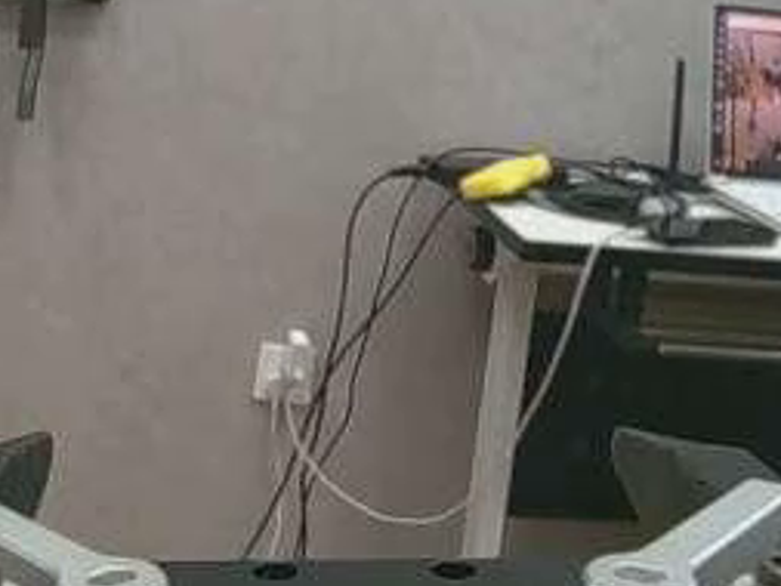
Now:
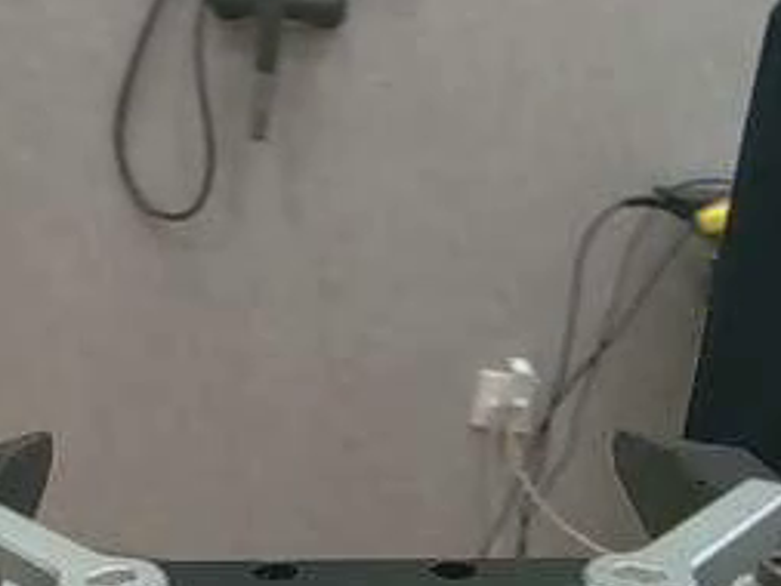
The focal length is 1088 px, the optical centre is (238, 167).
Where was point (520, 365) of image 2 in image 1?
[298, 337]
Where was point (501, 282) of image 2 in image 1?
[277, 257]
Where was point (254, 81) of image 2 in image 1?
[19, 59]
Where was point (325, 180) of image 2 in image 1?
[97, 160]
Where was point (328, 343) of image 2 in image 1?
[107, 326]
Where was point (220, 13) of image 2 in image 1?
out of view
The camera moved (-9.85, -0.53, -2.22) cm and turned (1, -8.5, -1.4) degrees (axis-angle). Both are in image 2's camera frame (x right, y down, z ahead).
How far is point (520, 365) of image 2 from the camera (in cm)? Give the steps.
In image 1: (298, 337)
Lens distortion: small
Corrected for the turn = (298, 337) rotated by (-1, 8.5, 1.4) degrees = (458, 363)
Shift in x = 458 - 520 = -62 px
Pixels from centre = 458 - 238 = 220 px
Depth = (focal length × move right - pixels from centre × move ahead) / shift = (1088 × (-9.85) - 220 × (-2.22)) / (-62) = (-10716.8 - (-488.4)) / (-62) = -10228.4 / (-62) = 165.0 cm
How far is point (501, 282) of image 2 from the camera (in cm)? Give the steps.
In image 1: (277, 257)
Lens distortion: small
Corrected for the turn = (277, 257) rotated by (-1, 8.5, 1.4) degrees = (438, 281)
Shift in x = 438 - 501 = -63 px
Pixels from centre = 438 - 238 = 200 px
Depth = (focal length × move right - pixels from centre × move ahead) / shift = (1088 × (-9.85) - 200 × (-2.22)) / (-63) = (-10716.8 - (-444)) / (-63) = -10272.8 / (-63) = 163.1 cm
